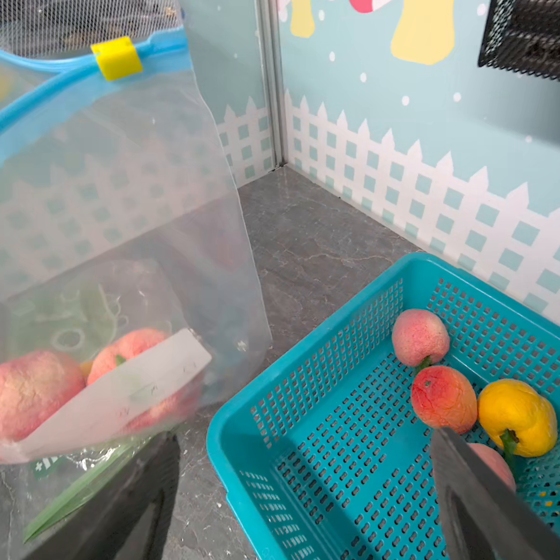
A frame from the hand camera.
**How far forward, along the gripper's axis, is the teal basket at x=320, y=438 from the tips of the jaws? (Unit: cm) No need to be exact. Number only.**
20

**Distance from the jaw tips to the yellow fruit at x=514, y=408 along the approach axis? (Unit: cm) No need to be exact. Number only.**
19

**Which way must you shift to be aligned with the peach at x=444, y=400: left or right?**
right

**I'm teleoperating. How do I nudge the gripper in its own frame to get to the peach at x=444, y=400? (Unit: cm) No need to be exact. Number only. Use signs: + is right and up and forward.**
15, -18, 20

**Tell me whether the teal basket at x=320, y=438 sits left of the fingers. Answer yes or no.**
No

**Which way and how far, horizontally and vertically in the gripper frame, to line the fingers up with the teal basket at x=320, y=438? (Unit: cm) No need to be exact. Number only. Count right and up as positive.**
2, -25

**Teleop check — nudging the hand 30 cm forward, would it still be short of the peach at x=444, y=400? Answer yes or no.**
No

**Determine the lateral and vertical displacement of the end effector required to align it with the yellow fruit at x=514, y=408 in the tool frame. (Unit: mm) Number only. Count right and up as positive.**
225, -182

